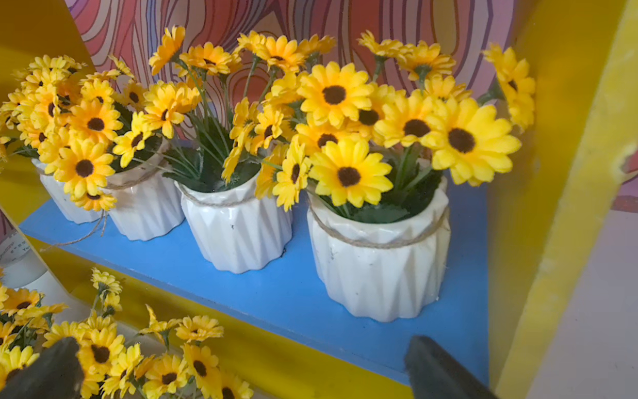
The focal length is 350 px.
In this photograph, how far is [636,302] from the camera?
42.7 centimetres

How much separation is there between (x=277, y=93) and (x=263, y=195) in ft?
0.22

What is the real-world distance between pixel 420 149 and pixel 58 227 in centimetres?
40.6

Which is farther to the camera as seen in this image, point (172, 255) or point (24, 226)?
point (24, 226)

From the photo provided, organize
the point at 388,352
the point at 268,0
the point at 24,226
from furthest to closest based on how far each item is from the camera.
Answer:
the point at 268,0
the point at 24,226
the point at 388,352

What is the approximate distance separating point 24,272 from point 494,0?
2.477ft

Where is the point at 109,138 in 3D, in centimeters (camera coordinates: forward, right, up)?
(23.7, -16.1, 4.3)

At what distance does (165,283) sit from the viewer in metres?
0.30

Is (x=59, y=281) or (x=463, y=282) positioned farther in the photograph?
(x=59, y=281)

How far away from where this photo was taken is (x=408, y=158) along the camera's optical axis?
0.20 meters

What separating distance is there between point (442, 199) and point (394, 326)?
3.64 inches

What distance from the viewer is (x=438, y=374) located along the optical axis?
9.1 centimetres

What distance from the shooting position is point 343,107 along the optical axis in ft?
0.62

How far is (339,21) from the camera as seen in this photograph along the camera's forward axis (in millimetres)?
506

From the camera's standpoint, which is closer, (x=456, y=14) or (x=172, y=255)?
(x=172, y=255)

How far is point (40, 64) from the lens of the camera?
0.966ft

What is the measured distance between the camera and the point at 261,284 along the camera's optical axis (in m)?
0.29

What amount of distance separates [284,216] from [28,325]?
0.27m

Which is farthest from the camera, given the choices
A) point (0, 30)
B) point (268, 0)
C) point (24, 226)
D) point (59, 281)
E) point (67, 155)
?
point (268, 0)

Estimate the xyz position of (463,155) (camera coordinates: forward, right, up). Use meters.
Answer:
(0.162, 0.059, 0.019)

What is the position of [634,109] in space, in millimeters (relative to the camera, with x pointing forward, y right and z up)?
(112, 83, 24)

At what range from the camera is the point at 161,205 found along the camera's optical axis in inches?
12.54

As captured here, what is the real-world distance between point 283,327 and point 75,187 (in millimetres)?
178
